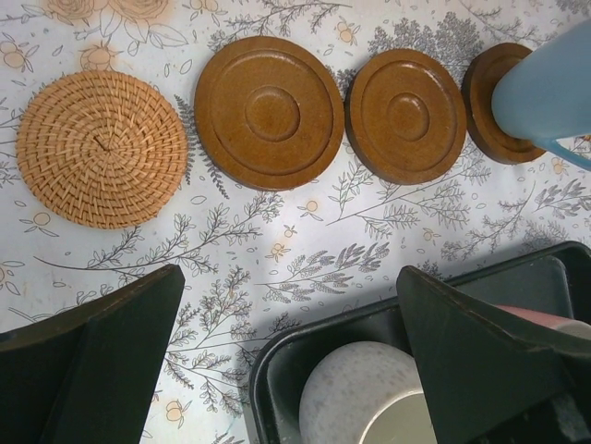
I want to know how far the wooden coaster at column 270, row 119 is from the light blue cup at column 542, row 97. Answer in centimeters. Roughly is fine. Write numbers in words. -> twenty-one centimetres
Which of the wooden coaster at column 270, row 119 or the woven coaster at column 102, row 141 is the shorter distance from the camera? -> the woven coaster
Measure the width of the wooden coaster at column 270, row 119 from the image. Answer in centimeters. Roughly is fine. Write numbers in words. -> eleven centimetres
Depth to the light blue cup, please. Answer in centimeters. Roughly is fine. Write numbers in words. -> twenty-seven centimetres
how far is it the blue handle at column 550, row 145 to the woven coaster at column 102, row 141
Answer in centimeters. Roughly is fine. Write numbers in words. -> thirty-four centimetres
